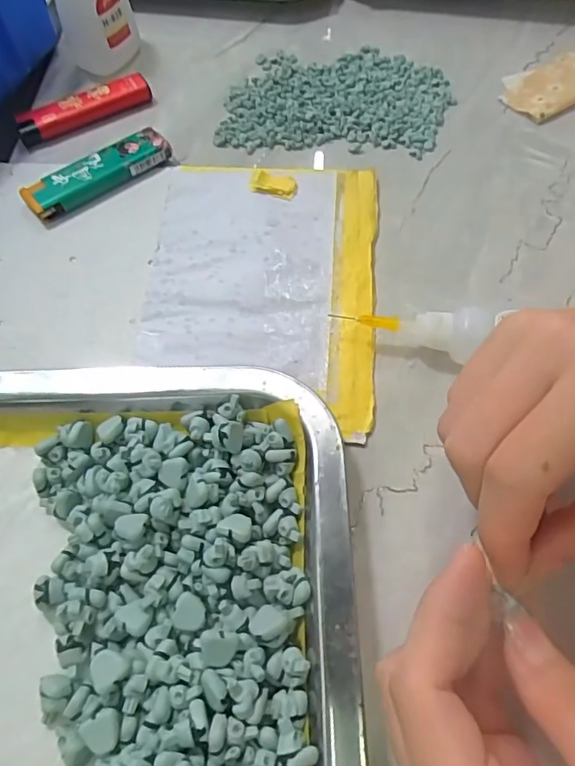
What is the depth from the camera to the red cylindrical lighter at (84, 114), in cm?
31.7
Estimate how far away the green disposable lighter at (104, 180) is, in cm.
29.3
